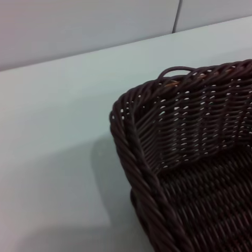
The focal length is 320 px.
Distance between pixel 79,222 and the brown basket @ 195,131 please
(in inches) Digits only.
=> 6.2
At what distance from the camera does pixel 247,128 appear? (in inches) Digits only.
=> 15.5
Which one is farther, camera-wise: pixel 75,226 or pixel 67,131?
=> pixel 67,131
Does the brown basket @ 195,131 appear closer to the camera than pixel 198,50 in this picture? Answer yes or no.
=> yes
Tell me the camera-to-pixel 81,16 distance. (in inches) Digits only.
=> 17.4
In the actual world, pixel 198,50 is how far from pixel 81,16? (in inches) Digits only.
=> 7.4
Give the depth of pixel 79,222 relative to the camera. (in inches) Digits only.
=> 12.8
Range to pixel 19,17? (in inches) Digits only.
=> 16.1
